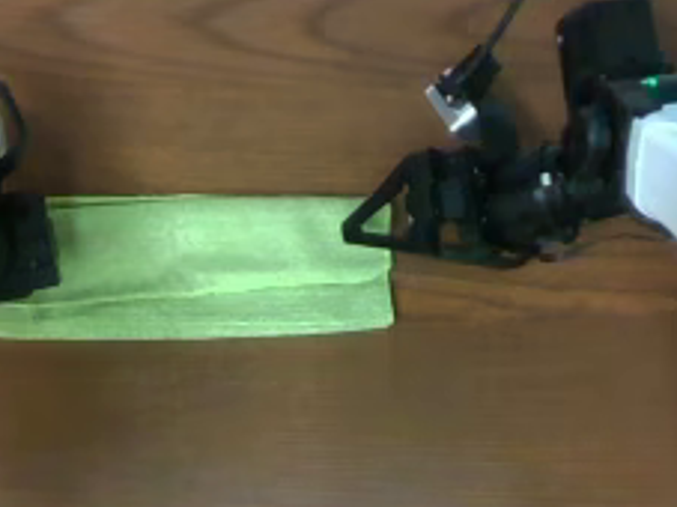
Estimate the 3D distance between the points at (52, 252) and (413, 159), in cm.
23.8
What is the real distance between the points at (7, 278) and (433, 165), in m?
0.281
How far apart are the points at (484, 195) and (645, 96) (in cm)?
14.5
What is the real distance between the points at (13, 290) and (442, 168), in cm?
28.6
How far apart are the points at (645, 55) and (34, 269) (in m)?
0.401
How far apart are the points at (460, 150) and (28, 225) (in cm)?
28.0
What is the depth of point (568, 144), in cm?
85.4
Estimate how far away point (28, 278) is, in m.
0.876
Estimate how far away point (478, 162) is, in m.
0.868
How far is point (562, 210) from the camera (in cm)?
85.1
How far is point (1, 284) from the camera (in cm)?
87.5
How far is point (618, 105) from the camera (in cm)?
74.7
